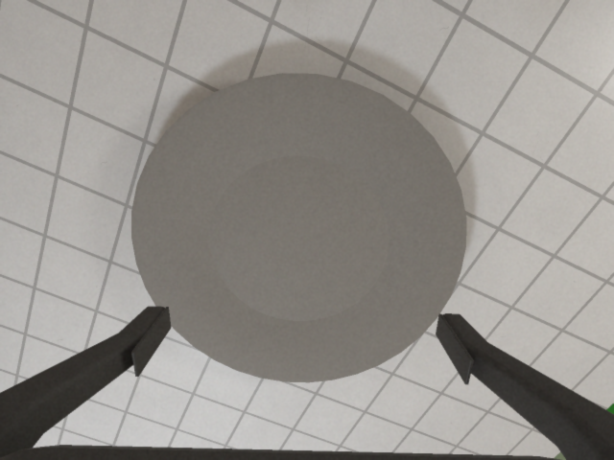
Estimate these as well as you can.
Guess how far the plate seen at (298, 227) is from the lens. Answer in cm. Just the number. 24.0
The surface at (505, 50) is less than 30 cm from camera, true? yes
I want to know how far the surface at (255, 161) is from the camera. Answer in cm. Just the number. 22.3
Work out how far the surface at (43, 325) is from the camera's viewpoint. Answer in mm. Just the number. 280
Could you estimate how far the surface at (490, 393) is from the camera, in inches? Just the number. 11.7
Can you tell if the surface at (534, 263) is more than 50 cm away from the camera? no
